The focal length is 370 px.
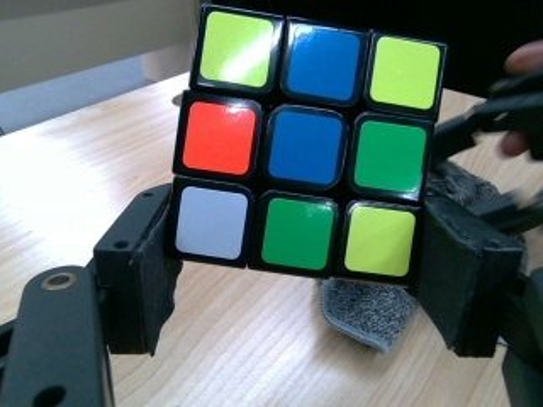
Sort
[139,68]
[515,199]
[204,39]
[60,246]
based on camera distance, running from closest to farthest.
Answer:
[204,39] → [515,199] → [60,246] → [139,68]

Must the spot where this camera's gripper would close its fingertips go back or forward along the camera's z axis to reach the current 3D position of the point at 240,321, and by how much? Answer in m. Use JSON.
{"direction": "forward", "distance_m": 0.106}

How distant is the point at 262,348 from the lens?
20.6cm

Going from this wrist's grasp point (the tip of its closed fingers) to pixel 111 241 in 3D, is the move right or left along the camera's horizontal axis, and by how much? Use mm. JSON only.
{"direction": "left", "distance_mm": 36}

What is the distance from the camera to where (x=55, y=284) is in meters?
0.068

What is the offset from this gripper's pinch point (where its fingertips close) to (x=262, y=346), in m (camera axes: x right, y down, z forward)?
(-0.009, 0.074, 0.094)

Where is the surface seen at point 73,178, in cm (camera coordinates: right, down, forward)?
(-18.3, -2.3, 32.8)

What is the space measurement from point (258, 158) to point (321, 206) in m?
0.019

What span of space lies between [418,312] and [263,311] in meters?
0.093

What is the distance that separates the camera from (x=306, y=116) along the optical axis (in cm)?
8.9

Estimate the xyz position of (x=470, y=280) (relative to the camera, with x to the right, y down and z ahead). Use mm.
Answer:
(38, 15, 73)

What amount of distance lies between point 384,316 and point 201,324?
105 millimetres

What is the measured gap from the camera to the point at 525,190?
0.330 m

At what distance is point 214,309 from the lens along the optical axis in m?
0.225

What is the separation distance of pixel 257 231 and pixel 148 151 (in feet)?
1.017

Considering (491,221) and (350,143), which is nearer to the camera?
(350,143)

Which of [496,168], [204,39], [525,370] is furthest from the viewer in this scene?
[496,168]

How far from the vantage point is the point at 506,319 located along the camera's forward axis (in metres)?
0.073

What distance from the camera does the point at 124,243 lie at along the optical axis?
0.242 ft

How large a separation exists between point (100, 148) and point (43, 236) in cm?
13.1

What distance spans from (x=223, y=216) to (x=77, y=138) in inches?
14.41

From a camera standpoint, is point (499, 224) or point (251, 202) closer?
point (251, 202)

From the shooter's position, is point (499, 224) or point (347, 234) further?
point (499, 224)

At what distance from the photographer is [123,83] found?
6.899 feet

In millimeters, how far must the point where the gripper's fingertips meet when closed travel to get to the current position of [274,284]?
137

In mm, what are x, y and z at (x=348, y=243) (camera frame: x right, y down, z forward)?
(18, 10, 90)

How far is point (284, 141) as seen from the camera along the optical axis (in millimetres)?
90
